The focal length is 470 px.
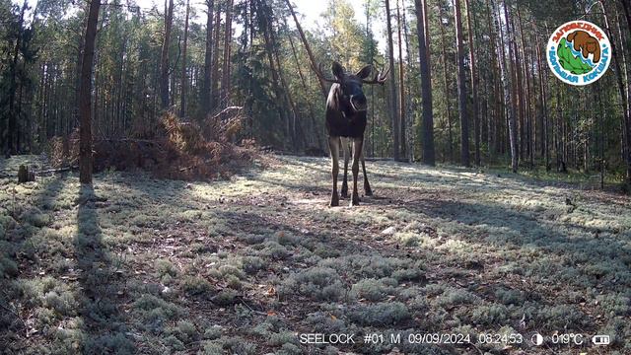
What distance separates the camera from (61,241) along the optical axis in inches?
235

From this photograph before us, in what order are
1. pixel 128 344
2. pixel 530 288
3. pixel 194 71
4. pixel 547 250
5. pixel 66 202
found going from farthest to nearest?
pixel 194 71 > pixel 66 202 > pixel 547 250 > pixel 530 288 > pixel 128 344

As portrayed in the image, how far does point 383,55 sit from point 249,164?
26958 mm

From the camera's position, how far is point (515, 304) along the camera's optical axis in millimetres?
5031

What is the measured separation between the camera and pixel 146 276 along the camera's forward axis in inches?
210

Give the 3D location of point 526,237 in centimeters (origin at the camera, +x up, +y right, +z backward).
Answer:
(-90, 318, -713)

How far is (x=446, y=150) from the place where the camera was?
133ft

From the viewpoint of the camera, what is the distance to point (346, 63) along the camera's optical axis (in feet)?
130

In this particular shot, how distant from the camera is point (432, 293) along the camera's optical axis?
5.33 metres

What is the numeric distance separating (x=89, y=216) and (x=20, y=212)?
937 mm

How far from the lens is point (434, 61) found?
3606 cm

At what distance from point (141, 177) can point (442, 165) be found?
1587cm

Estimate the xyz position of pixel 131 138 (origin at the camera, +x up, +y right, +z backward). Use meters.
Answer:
(1.16, -5.47, -14.12)

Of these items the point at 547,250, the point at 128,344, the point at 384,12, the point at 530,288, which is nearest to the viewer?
the point at 128,344

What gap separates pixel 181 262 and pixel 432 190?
7699 mm

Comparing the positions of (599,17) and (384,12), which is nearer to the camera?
(599,17)

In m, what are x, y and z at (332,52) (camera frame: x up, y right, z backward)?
(10.78, 1.49, -41.03)

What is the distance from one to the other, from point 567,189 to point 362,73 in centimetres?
704

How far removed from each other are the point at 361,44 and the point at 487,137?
40.1 ft

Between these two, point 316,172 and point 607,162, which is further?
point 607,162

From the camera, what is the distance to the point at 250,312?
15.8ft

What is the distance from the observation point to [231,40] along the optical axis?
33.2 m

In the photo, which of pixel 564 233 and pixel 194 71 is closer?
pixel 564 233
